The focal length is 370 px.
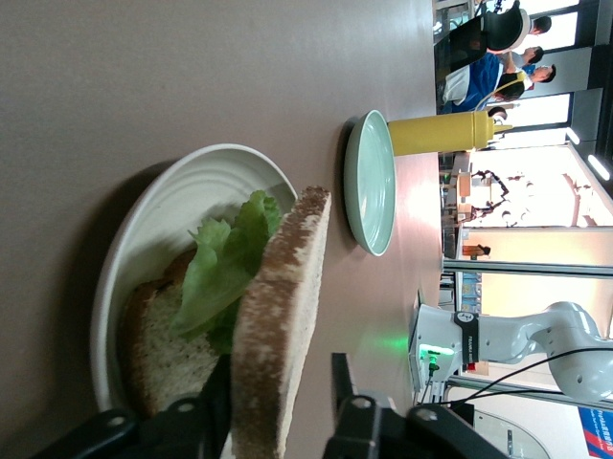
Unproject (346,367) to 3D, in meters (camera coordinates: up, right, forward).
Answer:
(-0.053, 0.014, 0.146)

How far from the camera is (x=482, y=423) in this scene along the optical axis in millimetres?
1835

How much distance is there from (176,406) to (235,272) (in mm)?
95

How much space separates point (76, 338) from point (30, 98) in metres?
0.100

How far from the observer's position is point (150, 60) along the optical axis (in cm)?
19.7

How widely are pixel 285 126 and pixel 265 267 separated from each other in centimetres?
22.2

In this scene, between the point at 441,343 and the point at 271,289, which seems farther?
the point at 441,343

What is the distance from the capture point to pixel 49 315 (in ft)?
0.491

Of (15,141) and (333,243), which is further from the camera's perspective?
(333,243)

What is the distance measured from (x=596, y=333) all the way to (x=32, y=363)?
1041mm

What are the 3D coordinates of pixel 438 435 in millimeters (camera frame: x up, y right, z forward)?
(-54, 34, 98)

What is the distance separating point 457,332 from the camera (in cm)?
90.0

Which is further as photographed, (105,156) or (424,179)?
(424,179)

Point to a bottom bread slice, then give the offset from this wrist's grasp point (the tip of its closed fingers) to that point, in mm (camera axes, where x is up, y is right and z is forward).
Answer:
[158,335], offset (13, -63, 15)

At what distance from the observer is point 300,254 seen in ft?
0.474

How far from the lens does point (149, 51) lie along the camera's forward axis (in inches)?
7.74

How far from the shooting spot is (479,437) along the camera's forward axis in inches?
3.85

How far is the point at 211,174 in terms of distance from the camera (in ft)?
0.740
